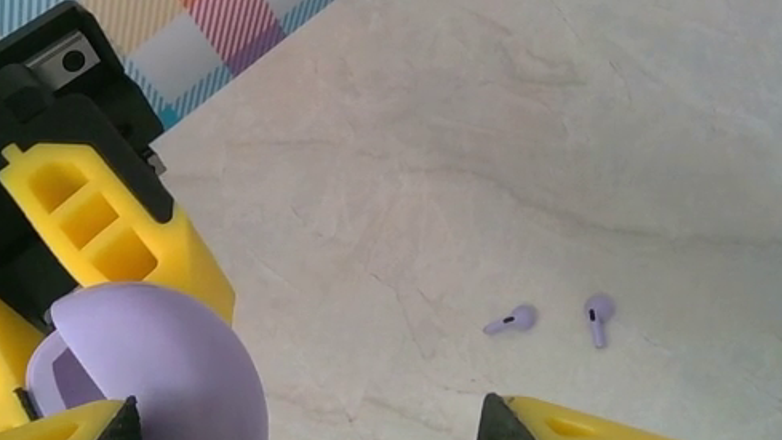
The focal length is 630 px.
how much to nudge the hand left or right for the small purple earbud located at <602, 304>
A. left: 19.4 centimetres
B. right: 19.4 centimetres
Answer:
B
What's the depth of the small purple earbud located at <602, 304> in this frame?
A. 40.9 centimetres
B. 72.7 centimetres
Answer:
A
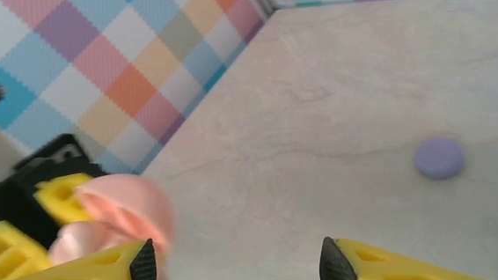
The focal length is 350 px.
how much to nudge the hand left or right for the round purple disc
A. left: 22.9 centimetres
B. right: 22.9 centimetres
Answer:
B
What's the depth of the round purple disc in this frame?
A. 83.5 centimetres
B. 38.4 centimetres
C. 181.3 centimetres
Answer:
B
